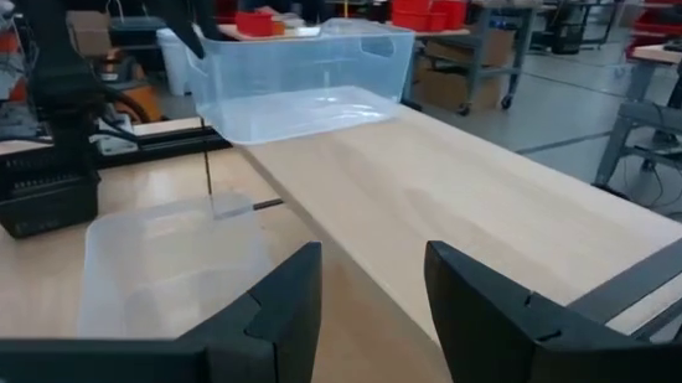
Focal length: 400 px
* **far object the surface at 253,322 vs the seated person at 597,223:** Not visible.
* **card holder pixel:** Not in frame.
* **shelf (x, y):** 456,211
